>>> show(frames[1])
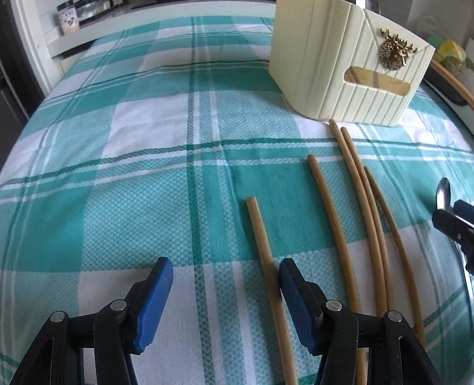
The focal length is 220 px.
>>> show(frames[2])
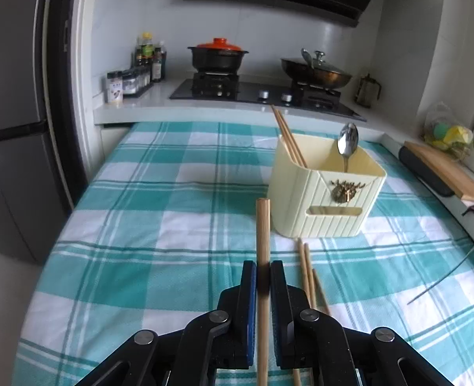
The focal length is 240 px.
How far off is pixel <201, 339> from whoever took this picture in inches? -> 2.5 inches
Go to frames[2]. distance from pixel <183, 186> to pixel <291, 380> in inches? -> 14.6 inches
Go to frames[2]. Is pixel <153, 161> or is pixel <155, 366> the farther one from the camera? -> pixel <153, 161>
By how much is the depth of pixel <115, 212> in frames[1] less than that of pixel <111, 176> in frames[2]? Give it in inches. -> 13.3 inches
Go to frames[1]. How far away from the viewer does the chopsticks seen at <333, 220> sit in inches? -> 5.4 inches
